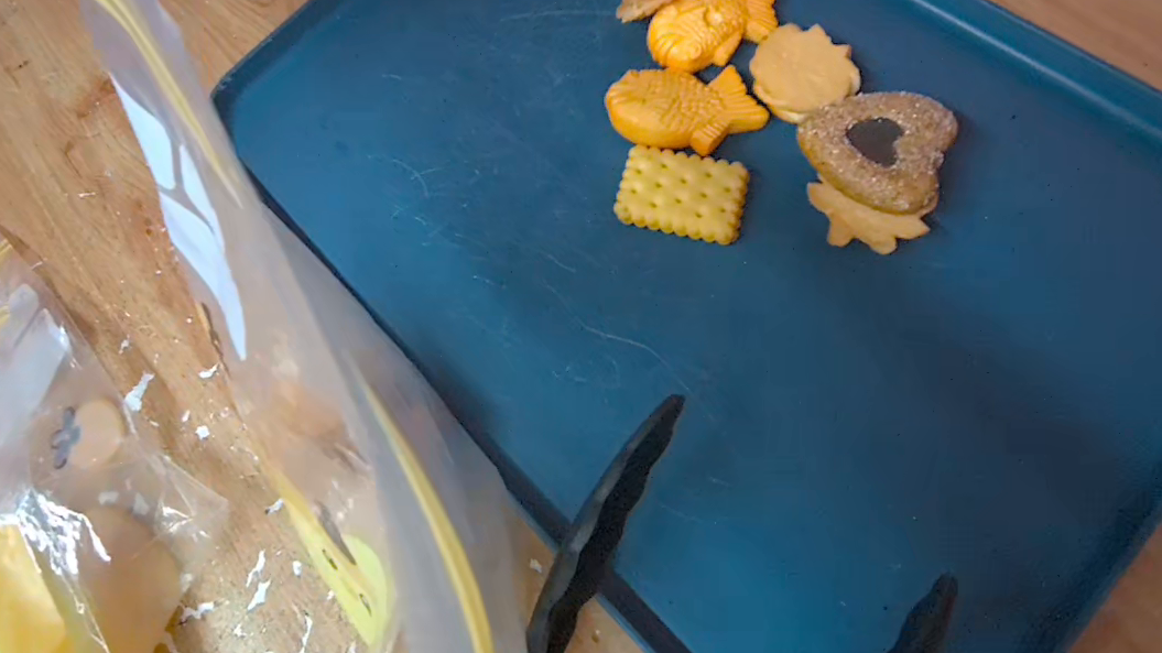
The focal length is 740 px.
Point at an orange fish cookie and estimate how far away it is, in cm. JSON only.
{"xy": [666, 109], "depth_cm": 30.1}
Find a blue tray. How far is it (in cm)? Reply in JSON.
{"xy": [968, 403], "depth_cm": 25.5}
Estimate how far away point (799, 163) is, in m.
0.302
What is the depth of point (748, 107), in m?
0.303
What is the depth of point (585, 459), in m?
0.270
